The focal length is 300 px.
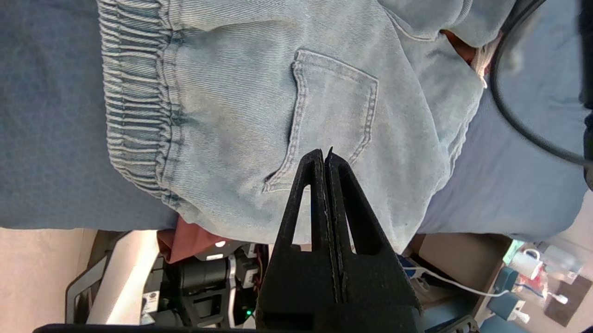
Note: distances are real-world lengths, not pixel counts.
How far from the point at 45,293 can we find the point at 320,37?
101.3cm

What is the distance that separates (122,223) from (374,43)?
0.308 metres

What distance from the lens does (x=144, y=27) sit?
21.1 cm

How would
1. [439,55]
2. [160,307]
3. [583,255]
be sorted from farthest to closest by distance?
[583,255] > [160,307] > [439,55]

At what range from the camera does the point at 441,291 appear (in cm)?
142.2

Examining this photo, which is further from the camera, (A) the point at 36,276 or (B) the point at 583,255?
(B) the point at 583,255

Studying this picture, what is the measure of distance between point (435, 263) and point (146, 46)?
154.7 centimetres

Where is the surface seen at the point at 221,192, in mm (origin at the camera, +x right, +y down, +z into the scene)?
(-60, 20, 249)

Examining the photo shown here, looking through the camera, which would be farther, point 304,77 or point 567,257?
point 567,257

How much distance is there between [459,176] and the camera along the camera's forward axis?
1.899 feet

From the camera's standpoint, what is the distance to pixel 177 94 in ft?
0.726

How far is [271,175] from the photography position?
268mm

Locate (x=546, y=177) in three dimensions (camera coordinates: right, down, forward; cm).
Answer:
(71.1, 2.6, 83.9)

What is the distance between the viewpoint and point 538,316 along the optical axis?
4.263ft

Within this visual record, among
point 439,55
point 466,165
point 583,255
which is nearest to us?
point 439,55

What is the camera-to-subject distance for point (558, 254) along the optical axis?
126.0 cm

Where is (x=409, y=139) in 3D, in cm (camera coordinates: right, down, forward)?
(14.0, -3.5, 36.7)

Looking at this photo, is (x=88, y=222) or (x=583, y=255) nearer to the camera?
(x=88, y=222)

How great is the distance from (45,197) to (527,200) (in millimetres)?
1046

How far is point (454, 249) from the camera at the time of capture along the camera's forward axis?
1.355m

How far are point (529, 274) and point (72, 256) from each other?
159.5 cm

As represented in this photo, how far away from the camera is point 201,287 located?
819 mm

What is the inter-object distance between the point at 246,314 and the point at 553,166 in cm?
97.1
